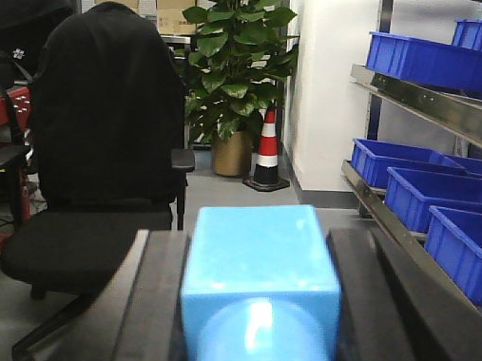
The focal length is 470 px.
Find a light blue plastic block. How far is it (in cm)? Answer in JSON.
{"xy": [261, 292], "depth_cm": 8.2}
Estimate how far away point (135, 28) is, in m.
1.741
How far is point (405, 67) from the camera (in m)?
1.835
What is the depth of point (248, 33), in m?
2.838
